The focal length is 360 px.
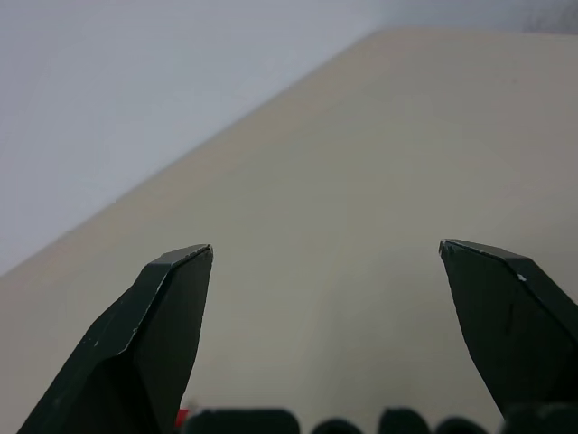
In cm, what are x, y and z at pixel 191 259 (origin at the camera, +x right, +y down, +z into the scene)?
(-2.2, 1.0, 8.6)

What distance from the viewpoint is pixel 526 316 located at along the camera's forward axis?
2.66 inches

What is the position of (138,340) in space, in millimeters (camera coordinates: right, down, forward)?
(-24, 21, 60)

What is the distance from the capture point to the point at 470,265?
0.087m

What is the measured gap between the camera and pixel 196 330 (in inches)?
3.41

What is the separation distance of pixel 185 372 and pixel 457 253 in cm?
7.3

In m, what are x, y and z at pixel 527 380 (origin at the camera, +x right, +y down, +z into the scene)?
(0.047, 0.031, 0.067)

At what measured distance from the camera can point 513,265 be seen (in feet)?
0.240

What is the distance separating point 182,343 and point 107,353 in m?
0.021

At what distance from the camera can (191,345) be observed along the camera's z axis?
0.082m

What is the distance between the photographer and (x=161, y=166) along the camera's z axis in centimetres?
59.7

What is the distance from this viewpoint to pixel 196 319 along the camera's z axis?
0.286ft

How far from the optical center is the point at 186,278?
80mm

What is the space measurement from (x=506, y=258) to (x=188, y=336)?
0.234ft

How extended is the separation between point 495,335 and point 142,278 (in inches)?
2.97

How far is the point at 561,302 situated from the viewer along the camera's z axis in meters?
0.065

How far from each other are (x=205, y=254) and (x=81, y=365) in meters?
0.045
